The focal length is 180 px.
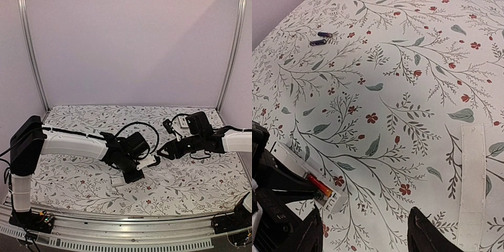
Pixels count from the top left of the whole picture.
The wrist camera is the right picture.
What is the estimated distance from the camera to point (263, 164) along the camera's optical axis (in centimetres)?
13.6

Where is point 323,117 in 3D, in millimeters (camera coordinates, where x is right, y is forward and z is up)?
(-86, 273, 13)

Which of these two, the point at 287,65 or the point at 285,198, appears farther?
the point at 287,65

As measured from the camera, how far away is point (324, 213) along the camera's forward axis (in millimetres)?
216

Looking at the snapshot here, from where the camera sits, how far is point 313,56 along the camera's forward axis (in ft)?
1.125

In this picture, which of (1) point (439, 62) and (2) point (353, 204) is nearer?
(2) point (353, 204)

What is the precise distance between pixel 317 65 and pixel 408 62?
0.178 metres

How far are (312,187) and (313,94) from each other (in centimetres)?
17.1

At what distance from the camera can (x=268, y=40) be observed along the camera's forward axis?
18.82 inches

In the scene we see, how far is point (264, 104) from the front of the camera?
343 mm

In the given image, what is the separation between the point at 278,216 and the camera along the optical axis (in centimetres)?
8.7

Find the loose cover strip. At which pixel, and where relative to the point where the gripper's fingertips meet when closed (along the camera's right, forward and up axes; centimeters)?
(471, 178), offset (11.4, 8.6, -0.7)

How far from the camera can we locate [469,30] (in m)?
0.250

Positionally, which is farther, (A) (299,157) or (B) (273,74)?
(B) (273,74)

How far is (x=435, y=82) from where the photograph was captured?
23.6cm

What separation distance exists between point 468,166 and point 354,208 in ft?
0.477

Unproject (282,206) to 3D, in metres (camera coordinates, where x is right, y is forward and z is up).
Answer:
(-0.062, 0.098, -0.054)

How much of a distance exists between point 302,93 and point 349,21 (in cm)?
19.6
